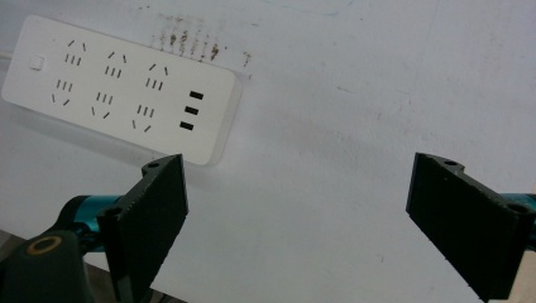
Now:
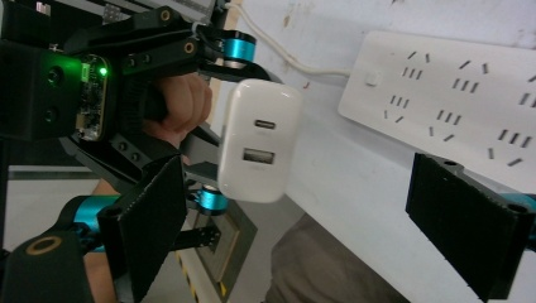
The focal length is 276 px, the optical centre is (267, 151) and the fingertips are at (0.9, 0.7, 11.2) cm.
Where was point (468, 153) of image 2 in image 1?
[121, 125]
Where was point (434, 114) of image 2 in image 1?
[94, 96]
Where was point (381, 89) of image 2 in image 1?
[46, 73]
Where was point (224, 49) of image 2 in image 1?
out of view
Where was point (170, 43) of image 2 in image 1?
out of view
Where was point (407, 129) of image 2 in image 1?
[74, 111]
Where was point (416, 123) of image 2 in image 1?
[81, 104]
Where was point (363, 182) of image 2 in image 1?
[49, 171]
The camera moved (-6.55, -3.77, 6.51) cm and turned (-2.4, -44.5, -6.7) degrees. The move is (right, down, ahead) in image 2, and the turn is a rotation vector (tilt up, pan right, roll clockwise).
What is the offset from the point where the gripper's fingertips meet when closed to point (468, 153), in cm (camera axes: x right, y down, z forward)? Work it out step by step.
Match in image 1: (121, 125)
Lens distortion: small
Without the rotation = (121, 125) rotated by (2.4, 44.5, 6.7) degrees = (353, 112)
Shift in x = 353 − 468 = -115 px
Pixels from centre = 353 − 267 = 86 px
Depth = (focal length × move right − pixels from centre × move ahead) / shift = (276 × (-6.55) − 86 × 6.51) / (-115) = (-1807.8 − 559.86) / (-115) = -2367.66 / (-115) = 20.6 cm
Right of the camera ≈ 15.2 cm
Down from the camera ≈ 0.2 cm
Offset = (right, down, depth) − fingertips = (15.2, 0.2, 20.6) − (0.9, 0.7, 11.2) = (14.3, -0.5, 9.4) cm
Between the fingers? no
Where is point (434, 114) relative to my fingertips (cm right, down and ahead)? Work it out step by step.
Match in image 1: (94, 96)
Lens distortion: small
Without the rotation = (94, 96) rotated by (2.4, 44.5, 6.7) degrees = (334, 86)
Shift in x = 334 − 434 = -100 px
Pixels from centre = 334 − 267 = 67 px
Depth = (focal length × move right − pixels from centre × move ahead) / shift = (276 × (-6.55) − 67 × 6.51) / (-100) = (-1807.8 − 436.17) / (-100) = -2243.97 / (-100) = 22.4 cm
Right of the camera = (x − centre x) × depth / focal length = (434 − 267) × 22.4 / 276 = 13.6 cm
Down from the camera = (y − centre y) × depth / focal length = (114 − 151) × 22.4 / 276 = -3.0 cm
Offset = (right, down, depth) − fingertips = (13.6, -3.0, 22.4) − (0.9, 0.7, 11.2) = (12.7, -3.7, 11.2) cm
Between the fingers? no
